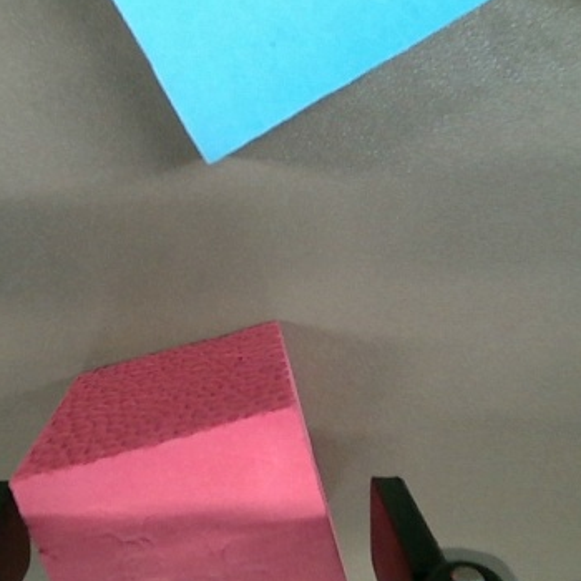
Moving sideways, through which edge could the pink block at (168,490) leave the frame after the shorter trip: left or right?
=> left
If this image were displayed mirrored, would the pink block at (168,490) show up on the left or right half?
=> right
